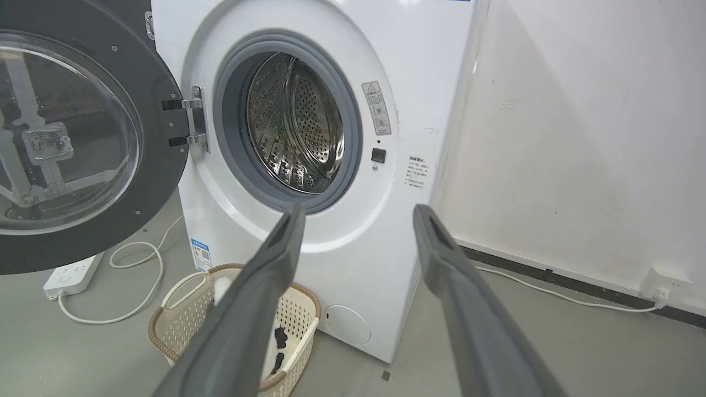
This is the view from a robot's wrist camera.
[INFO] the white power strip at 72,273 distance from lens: 73.4 centimetres.
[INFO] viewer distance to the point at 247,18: 45.4 centimetres.
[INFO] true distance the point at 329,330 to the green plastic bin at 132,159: Not in frame.
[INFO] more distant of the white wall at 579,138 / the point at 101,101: The white wall at 579,138.
